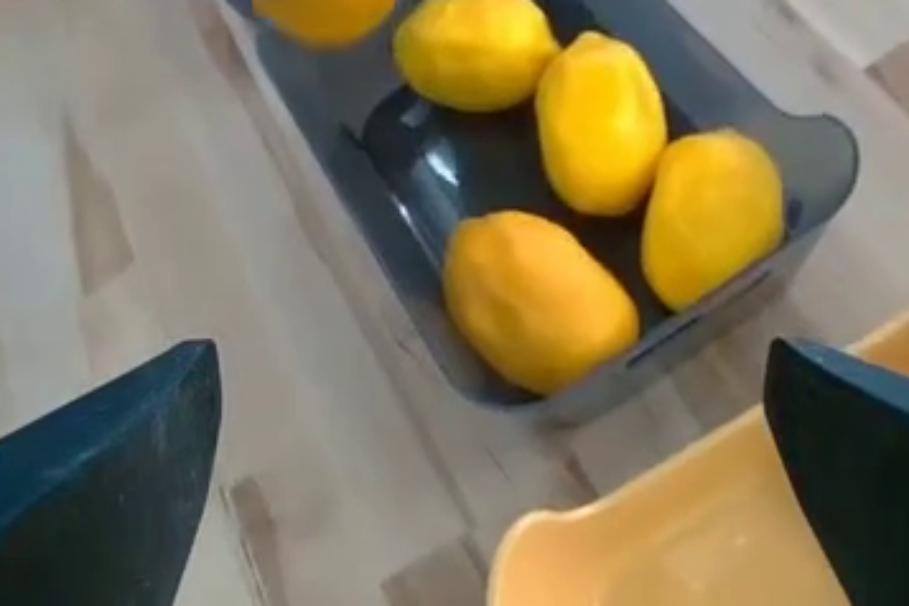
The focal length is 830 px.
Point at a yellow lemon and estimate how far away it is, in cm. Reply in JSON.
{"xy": [599, 103], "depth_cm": 30.2}
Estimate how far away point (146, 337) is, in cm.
38.6
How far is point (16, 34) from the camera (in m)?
0.50
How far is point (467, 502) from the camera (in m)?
0.31
